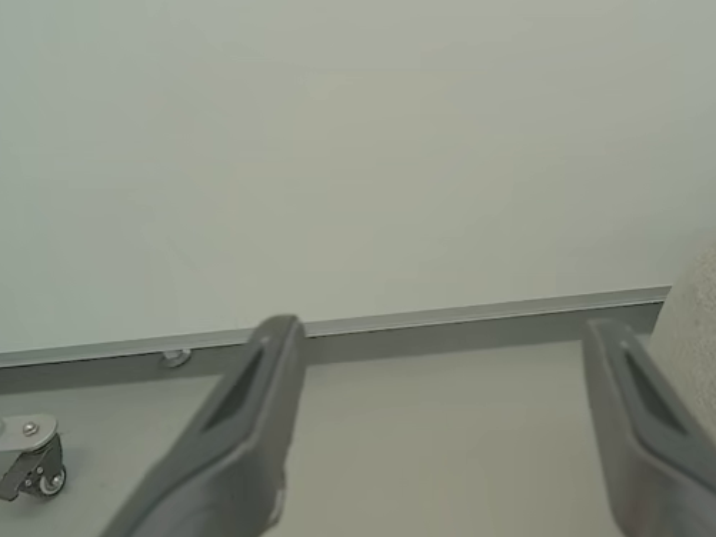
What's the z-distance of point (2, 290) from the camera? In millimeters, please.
785 millimeters

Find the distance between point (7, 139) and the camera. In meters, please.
0.680 meters

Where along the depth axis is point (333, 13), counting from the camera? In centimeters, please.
58.8 centimeters

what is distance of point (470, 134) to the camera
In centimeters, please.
63.8 centimeters

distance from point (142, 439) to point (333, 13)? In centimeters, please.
50.2 centimeters

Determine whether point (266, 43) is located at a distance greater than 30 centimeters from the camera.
yes

